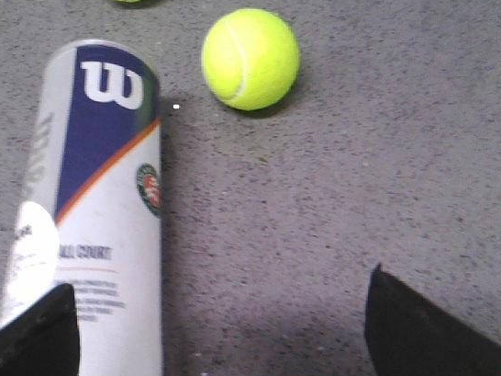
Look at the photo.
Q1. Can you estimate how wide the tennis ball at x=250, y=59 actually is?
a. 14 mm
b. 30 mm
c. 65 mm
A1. c

